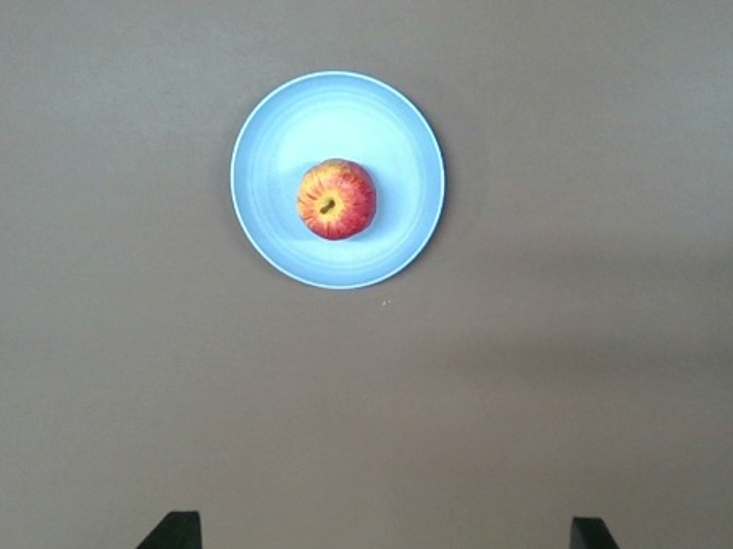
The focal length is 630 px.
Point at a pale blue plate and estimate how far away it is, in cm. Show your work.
Location: (391, 123)
Edge pixels: (337, 71), (337, 288)
Size in pixels = 288 - 71 = 217 px
Actual size: about 19.9 cm
Depth = focal length * actual size / size in pixels = 630 * 19.9 / 217 = 57.8 cm
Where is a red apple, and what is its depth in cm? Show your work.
Location: (336, 197)
Edge pixels: (336, 160), (336, 239)
Size in pixels = 239 - 160 = 79 px
Actual size: about 6.9 cm
Depth = focal length * actual size / size in pixels = 630 * 6.9 / 79 = 55.0 cm
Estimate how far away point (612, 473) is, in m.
0.676
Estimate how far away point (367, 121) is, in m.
0.583
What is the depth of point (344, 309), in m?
0.634
